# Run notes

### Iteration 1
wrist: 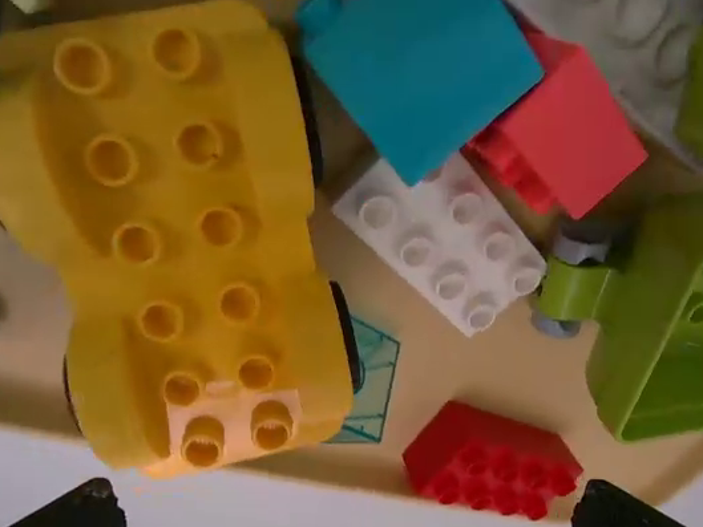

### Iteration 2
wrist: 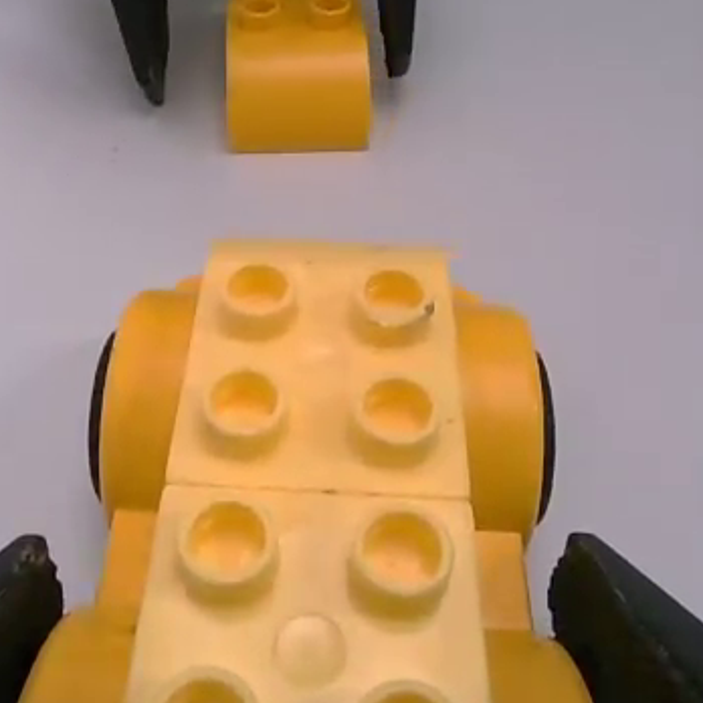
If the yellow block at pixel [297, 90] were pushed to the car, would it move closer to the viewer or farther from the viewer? closer
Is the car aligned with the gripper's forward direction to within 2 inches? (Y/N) Y
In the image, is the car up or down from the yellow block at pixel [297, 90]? down
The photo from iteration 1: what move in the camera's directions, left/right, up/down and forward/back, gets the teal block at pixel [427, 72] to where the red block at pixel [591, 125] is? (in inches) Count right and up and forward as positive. [1.4, -0.2, 0.4]
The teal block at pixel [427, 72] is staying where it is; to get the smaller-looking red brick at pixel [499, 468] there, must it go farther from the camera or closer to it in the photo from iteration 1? closer
